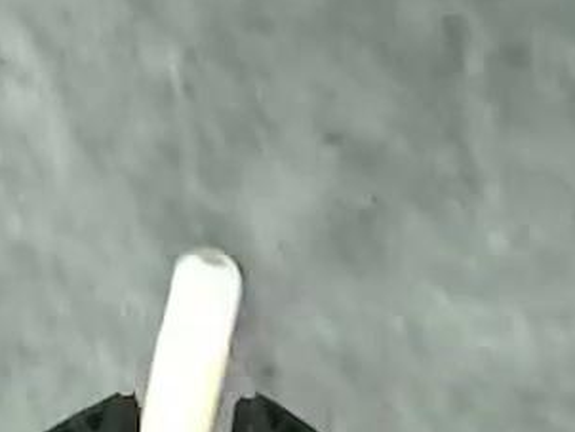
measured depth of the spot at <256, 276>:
14.2 cm
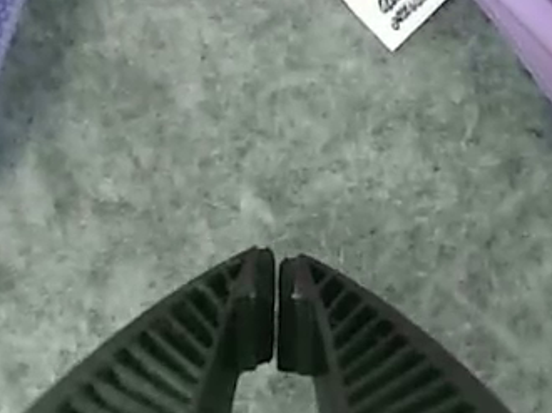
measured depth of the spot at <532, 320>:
13.0 cm
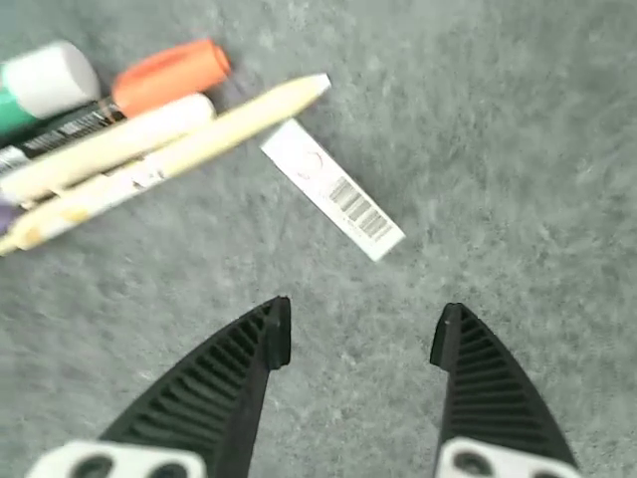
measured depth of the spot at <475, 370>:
10.0 cm
